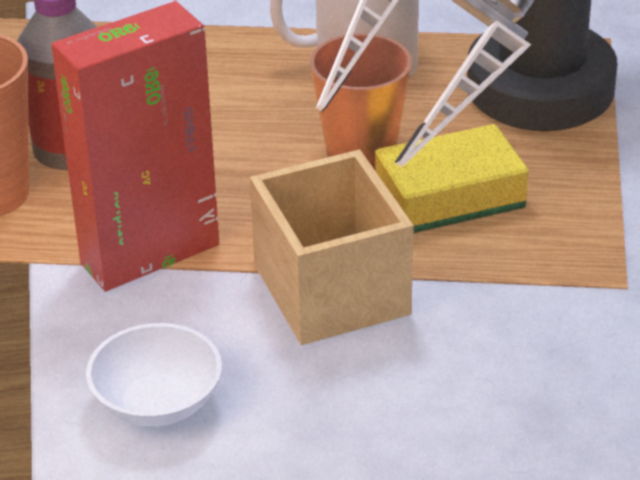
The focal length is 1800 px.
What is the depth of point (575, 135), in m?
1.376
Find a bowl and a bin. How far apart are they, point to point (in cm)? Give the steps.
Bowl: pixel (154, 373), depth ≈ 117.4 cm
Bin: pixel (337, 268), depth ≈ 116.7 cm
Offset in the image plane ≈ 13.8 cm
Depth offset = 117.4 - 116.7 = 0.7 cm
Straight-line distance = √(offset in the image plane² + depth offset²) = √(13.8² + 0.7²) = 13.8 cm
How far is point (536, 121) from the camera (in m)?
1.371
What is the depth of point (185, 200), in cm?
123.7
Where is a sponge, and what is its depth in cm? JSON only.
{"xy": [456, 178], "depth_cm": 127.7}
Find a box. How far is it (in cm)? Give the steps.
Location: (138, 143)
Edges: (66, 155), (211, 136)
Size in the image = √((211 - 66)² + (155 - 136)²) = 146 px
True size ≈ 9.8 cm
Distance = focal length × true size / size in the image = 1800 × 9.8 / 146 = 120.8 cm
